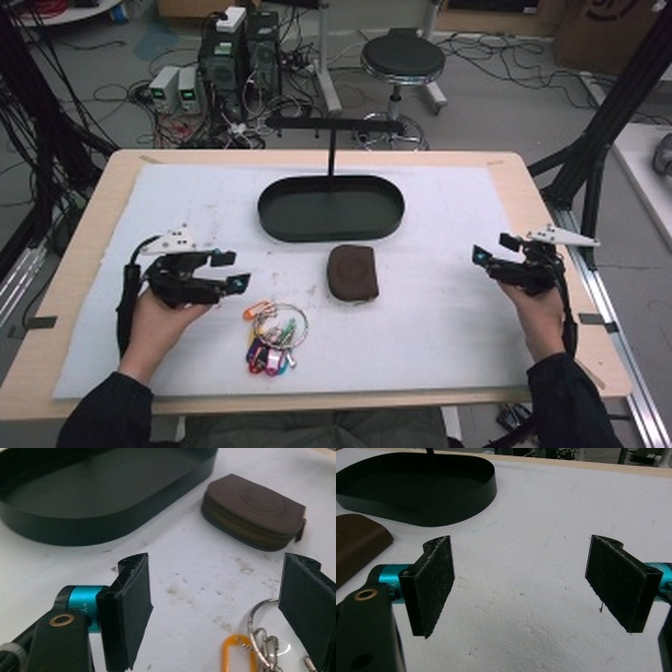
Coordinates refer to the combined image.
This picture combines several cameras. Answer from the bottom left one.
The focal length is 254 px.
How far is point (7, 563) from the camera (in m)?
0.195
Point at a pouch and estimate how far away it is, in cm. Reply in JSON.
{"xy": [252, 511], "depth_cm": 25.6}
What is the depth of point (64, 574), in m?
0.198
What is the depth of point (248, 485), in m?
0.294
